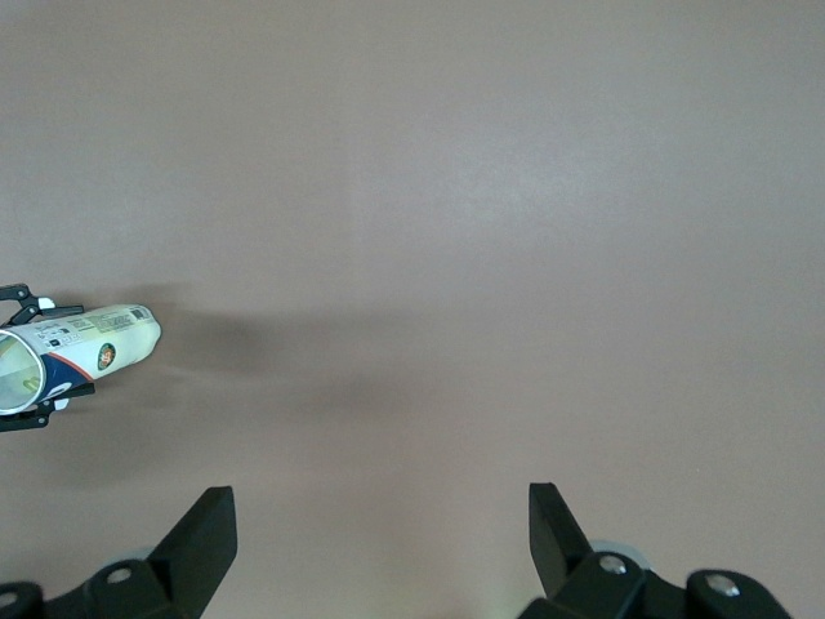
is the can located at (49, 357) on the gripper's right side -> no
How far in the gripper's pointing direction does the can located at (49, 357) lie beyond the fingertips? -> 26.9 cm
